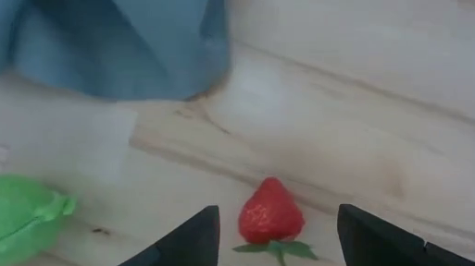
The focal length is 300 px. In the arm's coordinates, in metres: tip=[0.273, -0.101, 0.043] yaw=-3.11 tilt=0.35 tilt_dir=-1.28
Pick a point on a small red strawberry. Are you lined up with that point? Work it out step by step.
Small red strawberry: pixel (268, 213)
Spot straight below the gripper: (280, 202)
Offset right in the image ~ -0.005 m
Offset up in the image ~ -0.005 m
Image right, in the arm's axes = (cos(yaw), sin(yaw)) = (cos(-3.11), sin(-3.11)) = (-1.000, -0.032)
Image up, in the arm's axes = (-sin(yaw), cos(yaw)) = (0.032, -1.000)
Move = offset right * image right + offset up * image up = -0.005 * (-1.000, -0.032) + (-0.005) * (0.032, -1.000) = (0.005, 0.005) m
New position = tip + move = (0.273, -0.101) + (0.005, 0.005) = (0.278, -0.096) m
Length of the move = sqrt(0.005**2 + 0.005**2) = 0.007 m
Lined up (within 0.02 m)? 0.007 < 0.02, so yes
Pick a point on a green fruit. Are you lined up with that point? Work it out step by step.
Green fruit: pixel (0, 221)
Spot straight below the gripper: (280, 202)
Offset right in the image ~ -0.126 m
Offset up in the image ~ -0.008 m
Image right, in the arm's axes = (cos(yaw), sin(yaw)) = (cos(-3.11), sin(-3.11)) = (-1.000, -0.032)
Image up, in the arm's axes = (-sin(yaw), cos(yaw)) = (0.032, -1.000)
Move = offset right * image right + offset up * image up = -0.126 * (-1.000, -0.032) + (-0.008) * (0.032, -1.000) = (0.126, 0.012) m
New position = tip + move = (0.273, -0.101) + (0.126, 0.012) = (0.399, -0.089) m
Length of the move = sqrt(0.126**2 + 0.012**2) = 0.127 m
Lined up (within 0.02 m)? 0.127 >= 0.02, so no
